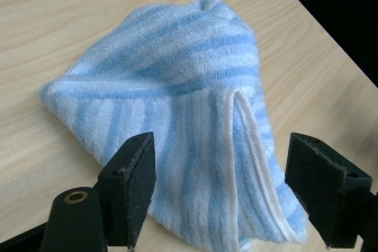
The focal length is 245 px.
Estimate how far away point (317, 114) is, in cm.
28.0
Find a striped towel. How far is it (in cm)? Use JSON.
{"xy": [198, 112], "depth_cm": 14.0}
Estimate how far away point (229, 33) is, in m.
0.14
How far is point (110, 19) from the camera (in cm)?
22.1
